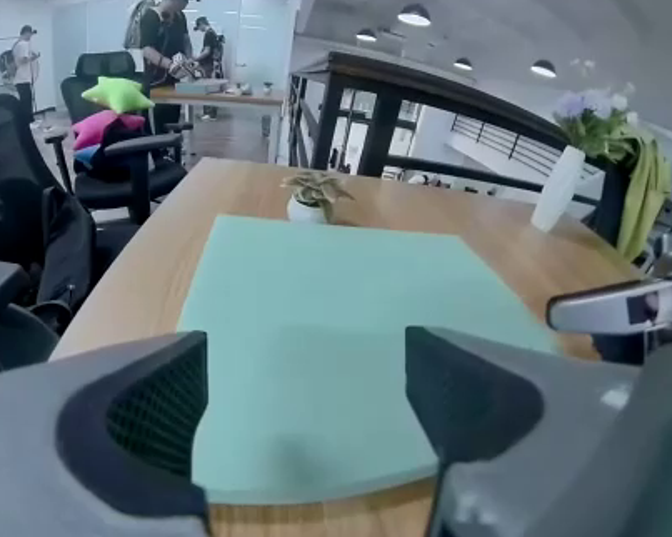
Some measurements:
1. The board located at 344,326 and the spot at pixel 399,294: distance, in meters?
0.065 m.
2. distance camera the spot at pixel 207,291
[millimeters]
183 mm.
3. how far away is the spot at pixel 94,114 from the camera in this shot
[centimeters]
76.8 cm.
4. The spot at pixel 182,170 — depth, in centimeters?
94.5 cm.
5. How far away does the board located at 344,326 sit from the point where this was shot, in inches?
7.5 in.
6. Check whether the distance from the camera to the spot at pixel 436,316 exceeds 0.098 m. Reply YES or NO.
YES.
